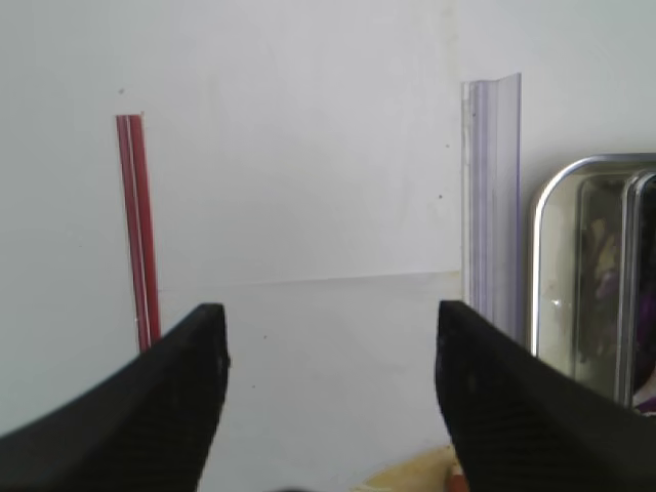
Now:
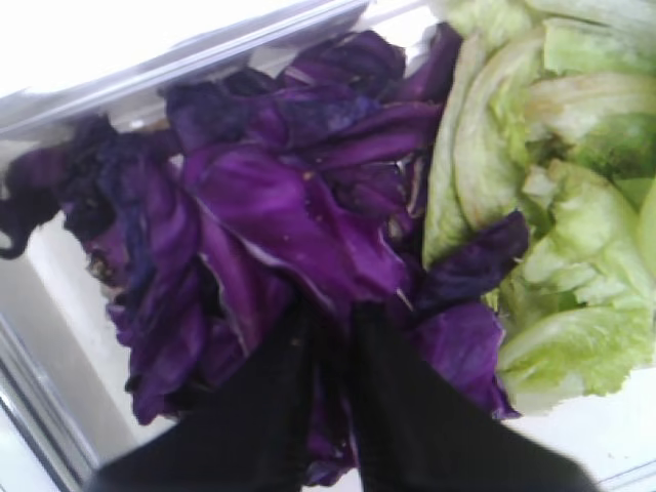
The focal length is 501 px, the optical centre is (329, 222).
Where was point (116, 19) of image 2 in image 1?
[640, 127]
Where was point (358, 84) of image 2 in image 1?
out of view
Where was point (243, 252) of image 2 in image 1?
out of view
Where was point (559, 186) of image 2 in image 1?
out of view
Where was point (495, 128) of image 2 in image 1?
out of view
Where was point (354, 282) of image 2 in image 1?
out of view
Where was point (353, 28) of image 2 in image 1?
out of view
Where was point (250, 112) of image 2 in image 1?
out of view
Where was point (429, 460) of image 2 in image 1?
on the gripper
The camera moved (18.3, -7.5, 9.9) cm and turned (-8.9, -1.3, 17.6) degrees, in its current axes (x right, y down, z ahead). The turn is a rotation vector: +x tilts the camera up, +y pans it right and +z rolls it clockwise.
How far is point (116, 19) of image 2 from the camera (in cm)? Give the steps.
Same point in image 1: (640, 127)
Lens distortion: small
With the camera's turn undone = (640, 127) rotated by (8.9, 1.3, -17.6) degrees = (616, -58)
Shift in x = 616 - 116 = 500 px
Pixels from centre = 616 - 329 = 287 px
Depth = (focal length * move right - pixels from centre * move ahead) / shift = (501 * 18.3 - 287 * 9.9) / 500 = (9168.3 - 2841.3) / 500 = 6327 / 500 = 12.7 cm
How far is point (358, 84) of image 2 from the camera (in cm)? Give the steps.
Same point in image 1: out of view, so can't triangulate
Depth ≈ 12.1 cm
